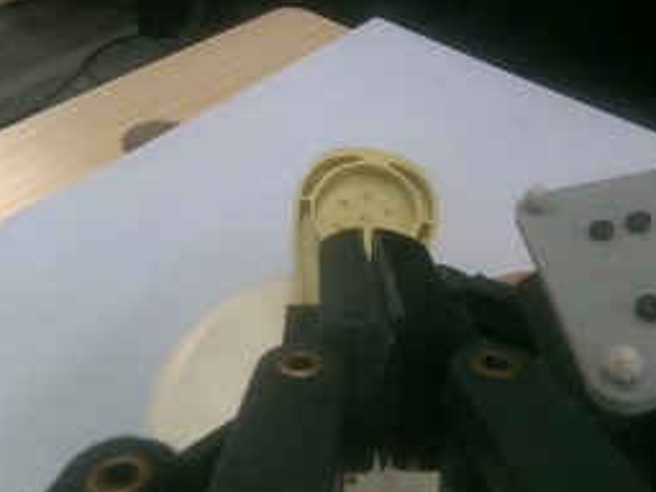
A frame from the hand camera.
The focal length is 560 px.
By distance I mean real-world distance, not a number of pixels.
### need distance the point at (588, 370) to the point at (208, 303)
It comes to 21.5cm.

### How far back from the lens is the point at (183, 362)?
The point at (183, 362) sits about 12.4cm away.

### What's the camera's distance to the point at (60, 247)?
The depth is 29.2cm.

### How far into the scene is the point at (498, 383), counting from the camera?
Somewhere near 6.8cm.

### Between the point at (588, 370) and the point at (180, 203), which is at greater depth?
That would be the point at (180, 203).

